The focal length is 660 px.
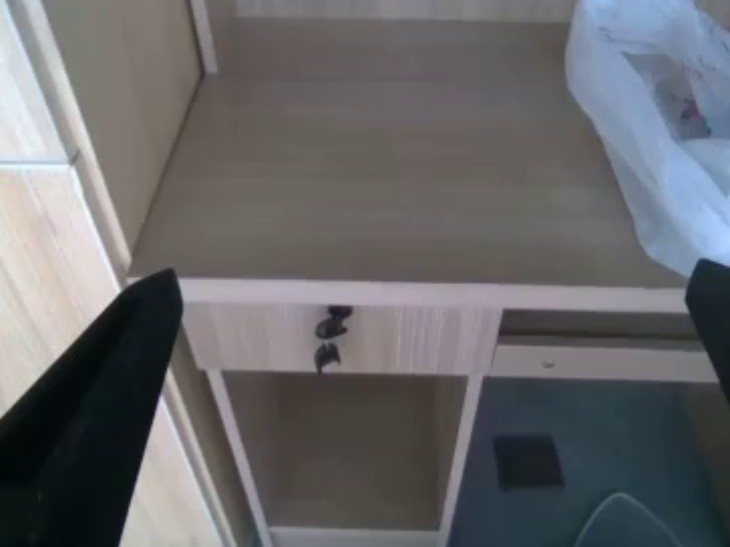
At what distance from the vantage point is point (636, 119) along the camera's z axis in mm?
587

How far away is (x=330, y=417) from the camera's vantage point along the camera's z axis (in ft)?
3.662

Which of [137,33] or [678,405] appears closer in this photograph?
[137,33]

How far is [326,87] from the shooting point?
756 mm

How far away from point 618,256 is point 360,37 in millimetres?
440

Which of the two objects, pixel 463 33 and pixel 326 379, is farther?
pixel 326 379

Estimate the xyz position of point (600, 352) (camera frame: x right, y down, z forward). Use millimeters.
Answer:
(227, 78, 630)

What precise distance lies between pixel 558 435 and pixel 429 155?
0.739 meters

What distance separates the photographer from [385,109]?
0.726 metres

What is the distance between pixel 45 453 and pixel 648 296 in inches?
21.28

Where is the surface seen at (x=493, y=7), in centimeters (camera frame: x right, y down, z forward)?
(16.2, -33.2, 84.9)

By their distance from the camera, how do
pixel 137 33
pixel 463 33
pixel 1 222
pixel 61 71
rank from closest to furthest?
pixel 61 71, pixel 1 222, pixel 137 33, pixel 463 33

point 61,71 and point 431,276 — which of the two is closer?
point 61,71

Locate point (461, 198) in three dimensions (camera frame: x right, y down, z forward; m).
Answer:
(0.091, -0.069, 0.627)

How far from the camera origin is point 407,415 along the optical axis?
44.16 inches

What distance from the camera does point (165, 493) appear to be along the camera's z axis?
0.816 m

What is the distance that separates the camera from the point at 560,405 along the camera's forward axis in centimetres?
124.5

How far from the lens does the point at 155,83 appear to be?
2.047ft

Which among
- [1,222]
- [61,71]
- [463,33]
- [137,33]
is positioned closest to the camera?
[61,71]

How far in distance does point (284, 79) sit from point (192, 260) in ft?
0.966

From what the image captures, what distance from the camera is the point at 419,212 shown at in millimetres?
613

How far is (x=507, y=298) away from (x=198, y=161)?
33.2 centimetres

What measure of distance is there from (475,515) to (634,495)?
286 mm
